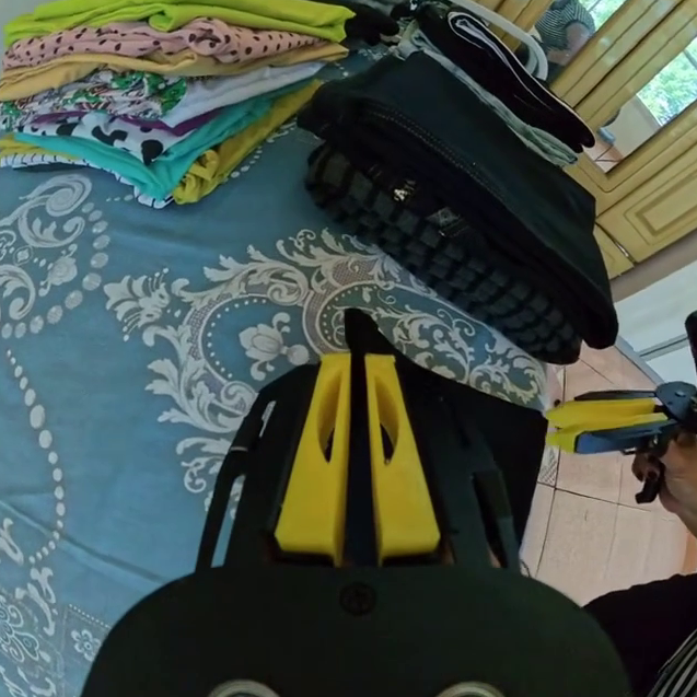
distance camera to the spot at pixel (194, 279):
319 millimetres.
closer to camera (the spot at pixel (597, 476) vs the spot at pixel (430, 235)):
The spot at pixel (430, 235).
lens-to-spot at pixel (455, 135) distance:
290 millimetres.
line length the spot at pixel (194, 279) to the spot at pixel (195, 487):
220 millimetres.
depth reading for the spot at pixel (132, 403):
260 millimetres.
the spot at pixel (195, 487) depth value:
257 millimetres.
